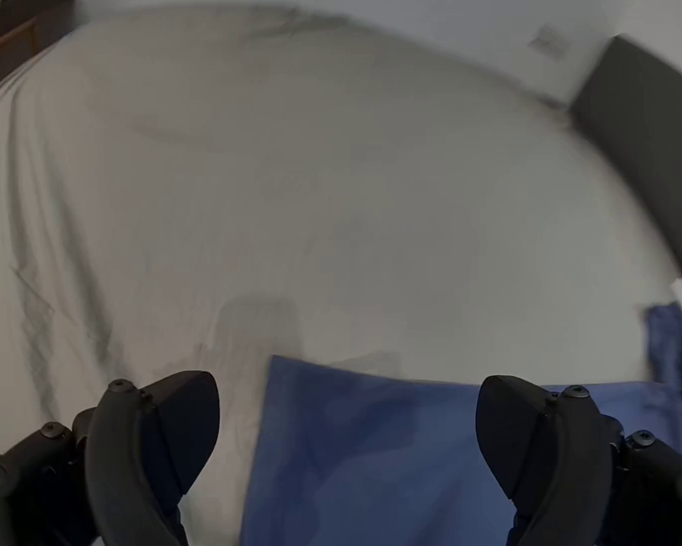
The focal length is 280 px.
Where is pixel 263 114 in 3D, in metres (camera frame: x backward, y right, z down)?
(-0.284, -0.091, -0.180)

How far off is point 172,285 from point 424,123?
0.380m

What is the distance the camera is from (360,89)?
375 millimetres

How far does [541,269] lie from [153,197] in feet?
1.262

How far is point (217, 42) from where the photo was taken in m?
0.385

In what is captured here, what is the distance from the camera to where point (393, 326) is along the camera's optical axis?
19.2 cm

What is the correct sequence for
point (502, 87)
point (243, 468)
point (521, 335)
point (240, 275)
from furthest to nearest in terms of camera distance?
1. point (502, 87)
2. point (521, 335)
3. point (240, 275)
4. point (243, 468)

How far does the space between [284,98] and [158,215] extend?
229 millimetres

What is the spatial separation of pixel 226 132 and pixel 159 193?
103 mm

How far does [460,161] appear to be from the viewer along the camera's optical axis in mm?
331

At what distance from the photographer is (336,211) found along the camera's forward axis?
0.766 feet

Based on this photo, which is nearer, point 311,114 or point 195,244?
point 195,244

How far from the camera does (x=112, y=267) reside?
15.9cm

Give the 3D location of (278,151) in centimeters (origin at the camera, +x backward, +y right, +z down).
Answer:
(-25.7, -6.2, -11.8)

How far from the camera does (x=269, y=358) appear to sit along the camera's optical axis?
0.162 m

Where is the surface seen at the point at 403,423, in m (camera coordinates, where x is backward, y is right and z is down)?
(-0.158, 0.037, 0.094)

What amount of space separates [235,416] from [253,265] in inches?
3.87

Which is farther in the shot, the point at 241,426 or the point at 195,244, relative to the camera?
the point at 195,244

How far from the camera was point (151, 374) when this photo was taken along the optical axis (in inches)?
5.40

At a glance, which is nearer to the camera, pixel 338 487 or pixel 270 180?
pixel 338 487

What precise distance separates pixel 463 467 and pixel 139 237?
0.274 m

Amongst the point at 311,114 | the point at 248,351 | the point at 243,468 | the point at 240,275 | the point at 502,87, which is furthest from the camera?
the point at 502,87

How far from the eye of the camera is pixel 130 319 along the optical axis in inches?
5.83
